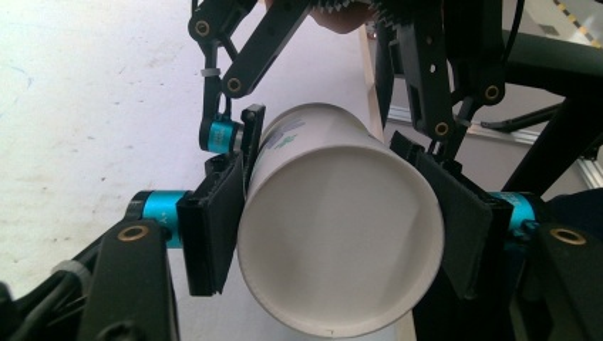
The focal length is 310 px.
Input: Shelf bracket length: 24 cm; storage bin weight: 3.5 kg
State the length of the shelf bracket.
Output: The shelf bracket is 24 cm long.
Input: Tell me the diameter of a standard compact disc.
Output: A standard compact disc is 12 cm in diameter.
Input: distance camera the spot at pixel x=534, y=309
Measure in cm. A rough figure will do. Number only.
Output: 7
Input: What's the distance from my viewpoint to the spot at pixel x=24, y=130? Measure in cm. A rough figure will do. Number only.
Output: 24
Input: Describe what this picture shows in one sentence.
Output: A black gripper with blue cylindrical parts holds a white paper cup between its two jaws, above a pale surface.
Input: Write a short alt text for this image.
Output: White paper cup held in a black gripper
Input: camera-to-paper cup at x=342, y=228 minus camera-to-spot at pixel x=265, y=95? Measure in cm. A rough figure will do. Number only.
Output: -21
